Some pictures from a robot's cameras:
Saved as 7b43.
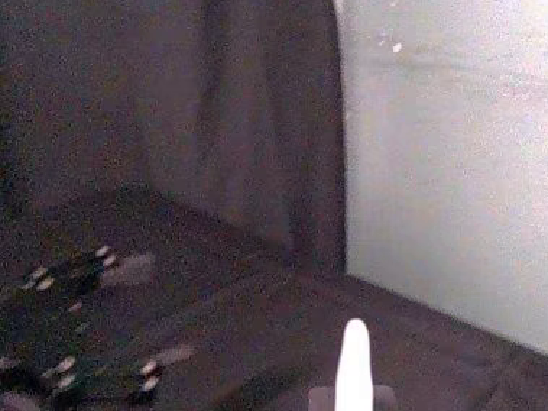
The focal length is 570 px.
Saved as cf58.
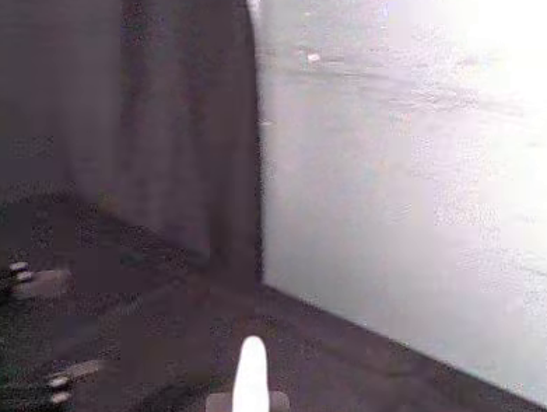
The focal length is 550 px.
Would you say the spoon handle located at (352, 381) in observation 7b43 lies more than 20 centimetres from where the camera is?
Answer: No
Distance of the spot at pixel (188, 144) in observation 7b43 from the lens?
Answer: Approximately 84.7 centimetres
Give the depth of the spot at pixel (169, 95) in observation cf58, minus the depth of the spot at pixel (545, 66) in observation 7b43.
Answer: 16.6 centimetres
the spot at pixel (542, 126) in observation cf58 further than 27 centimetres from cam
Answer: Yes
